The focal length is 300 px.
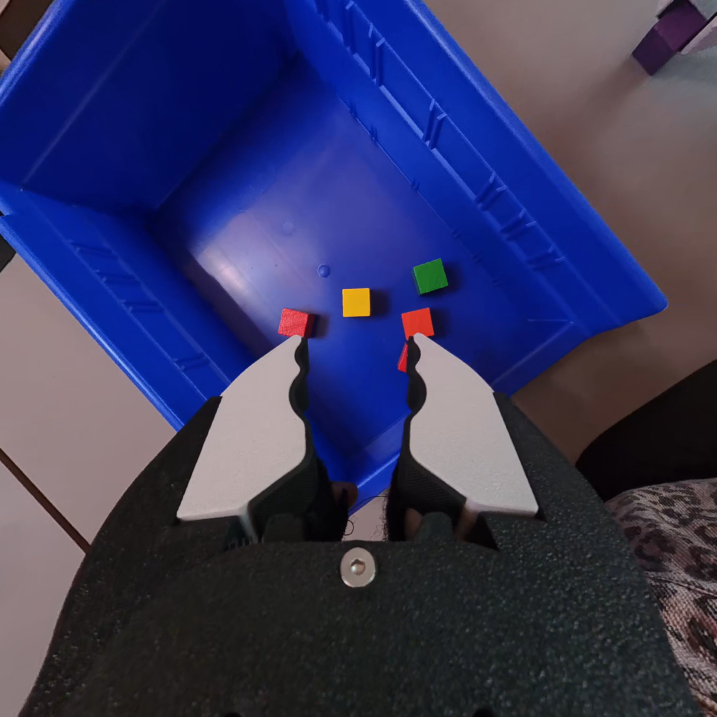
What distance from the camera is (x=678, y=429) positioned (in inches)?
8.56

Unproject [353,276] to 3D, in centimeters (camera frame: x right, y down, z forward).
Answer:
(-0.4, -6.4, 23.6)

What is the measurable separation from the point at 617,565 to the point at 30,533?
47.0 centimetres

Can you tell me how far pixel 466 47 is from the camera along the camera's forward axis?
0.210 metres

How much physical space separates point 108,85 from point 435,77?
0.178 meters

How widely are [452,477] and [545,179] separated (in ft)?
0.437

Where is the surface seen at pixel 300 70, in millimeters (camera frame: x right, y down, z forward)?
(-43, -213, 222)

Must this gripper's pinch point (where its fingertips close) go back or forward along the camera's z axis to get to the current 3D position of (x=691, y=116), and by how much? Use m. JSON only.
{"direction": "forward", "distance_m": 0.057}

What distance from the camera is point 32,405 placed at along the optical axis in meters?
0.283

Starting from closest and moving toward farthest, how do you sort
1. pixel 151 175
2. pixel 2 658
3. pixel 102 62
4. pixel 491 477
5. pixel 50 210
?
pixel 491 477, pixel 102 62, pixel 50 210, pixel 151 175, pixel 2 658

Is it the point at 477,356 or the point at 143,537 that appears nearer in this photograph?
the point at 143,537

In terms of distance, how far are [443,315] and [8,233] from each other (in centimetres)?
25.8

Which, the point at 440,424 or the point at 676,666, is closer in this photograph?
the point at 676,666

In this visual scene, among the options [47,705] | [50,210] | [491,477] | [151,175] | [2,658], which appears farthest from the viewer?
[2,658]

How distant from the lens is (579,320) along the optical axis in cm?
17.4

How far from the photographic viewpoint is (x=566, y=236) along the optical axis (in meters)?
0.140

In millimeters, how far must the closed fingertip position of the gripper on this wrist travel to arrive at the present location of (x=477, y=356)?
127

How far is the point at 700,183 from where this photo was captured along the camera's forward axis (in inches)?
8.10

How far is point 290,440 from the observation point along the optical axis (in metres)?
0.077

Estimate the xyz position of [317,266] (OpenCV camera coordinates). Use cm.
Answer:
(-3.3, -7.3, 23.8)

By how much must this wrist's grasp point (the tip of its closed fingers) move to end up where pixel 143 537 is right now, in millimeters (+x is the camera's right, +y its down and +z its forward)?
(-41, 43, -86)

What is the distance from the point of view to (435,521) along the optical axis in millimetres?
59

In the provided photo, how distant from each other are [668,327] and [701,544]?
0.140 metres

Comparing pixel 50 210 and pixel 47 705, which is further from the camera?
pixel 50 210

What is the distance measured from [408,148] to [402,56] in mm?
52

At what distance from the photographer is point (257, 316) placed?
0.816ft

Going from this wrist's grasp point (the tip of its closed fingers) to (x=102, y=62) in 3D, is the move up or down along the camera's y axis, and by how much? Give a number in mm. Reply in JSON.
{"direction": "up", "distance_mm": 147}
